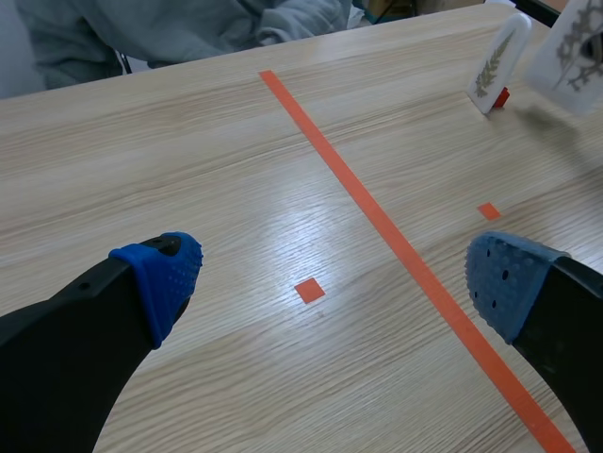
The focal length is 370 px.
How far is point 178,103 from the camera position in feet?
1.507

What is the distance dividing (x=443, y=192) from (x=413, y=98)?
0.161 metres

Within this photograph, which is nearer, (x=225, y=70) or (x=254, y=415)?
(x=254, y=415)

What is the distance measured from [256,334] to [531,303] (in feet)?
0.808

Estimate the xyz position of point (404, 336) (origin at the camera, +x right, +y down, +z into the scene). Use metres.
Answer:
(0.083, 0.086, 0.308)

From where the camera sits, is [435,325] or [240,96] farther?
[240,96]

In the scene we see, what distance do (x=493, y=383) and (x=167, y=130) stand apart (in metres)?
0.415

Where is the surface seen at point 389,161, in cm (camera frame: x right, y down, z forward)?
(9.6, -8.1, 42.1)

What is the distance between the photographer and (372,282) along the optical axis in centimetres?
33.5

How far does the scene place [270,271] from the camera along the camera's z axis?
33.6 cm

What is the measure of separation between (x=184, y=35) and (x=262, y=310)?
0.501 m

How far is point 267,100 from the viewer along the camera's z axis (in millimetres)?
471

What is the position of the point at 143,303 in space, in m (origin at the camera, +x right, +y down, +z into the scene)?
(-0.040, 0.017, 0.091)

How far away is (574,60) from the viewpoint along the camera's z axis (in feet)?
1.335

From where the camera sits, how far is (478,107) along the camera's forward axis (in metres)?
0.485

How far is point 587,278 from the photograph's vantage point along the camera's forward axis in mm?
74

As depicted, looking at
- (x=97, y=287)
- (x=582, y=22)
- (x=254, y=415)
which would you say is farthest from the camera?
(x=582, y=22)

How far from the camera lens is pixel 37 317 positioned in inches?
2.52

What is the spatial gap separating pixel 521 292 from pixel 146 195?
1.192ft

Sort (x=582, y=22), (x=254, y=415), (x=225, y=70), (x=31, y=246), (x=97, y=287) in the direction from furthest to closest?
(x=225, y=70), (x=582, y=22), (x=31, y=246), (x=254, y=415), (x=97, y=287)

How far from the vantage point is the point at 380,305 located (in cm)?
32.2

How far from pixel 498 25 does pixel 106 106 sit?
615 millimetres

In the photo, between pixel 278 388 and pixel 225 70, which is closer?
pixel 278 388
